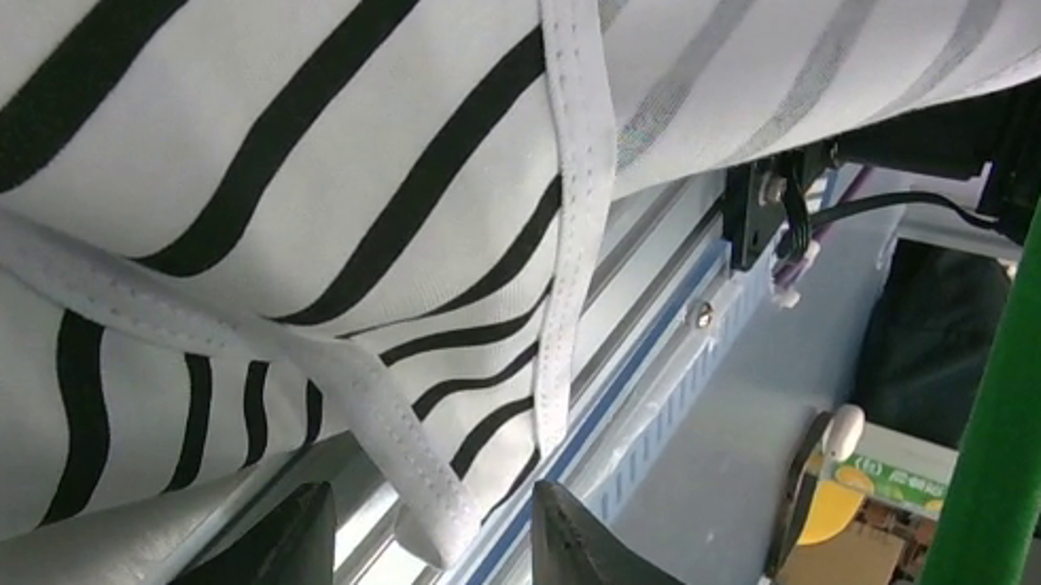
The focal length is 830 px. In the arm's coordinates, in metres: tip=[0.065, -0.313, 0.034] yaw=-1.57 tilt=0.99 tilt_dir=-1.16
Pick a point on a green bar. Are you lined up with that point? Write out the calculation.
Green bar: at (976, 560)
Where the gripper would land if lowered straight down: (429, 504)
Offset right in the image ≈ 0.013 m
Offset up in the image ≈ 0.018 m (as if seen from straight overhead; perspective puts the point's pixel below the landing spot)
Image right, in the arm's axes = (cos(yaw), sin(yaw)) = (cos(-1.57), sin(-1.57)) = (0.001, -1.000)
Image up, in the arm's axes = (-sin(yaw), cos(yaw)) = (1.000, 0.001)
Move = offset right × image right + offset up × image up = 0.013 × (0.001, -1.000) + 0.018 × (1.000, 0.001) = (0.018, -0.013) m
Target = tip + move = (0.065, -0.313) + (0.018, -0.013) = (0.083, -0.326) m
Distance to move = √(0.018² + (-0.013)²) = 0.022 m
Lined up (within 0.02 m)? 0.022 ≥ 0.02, so no
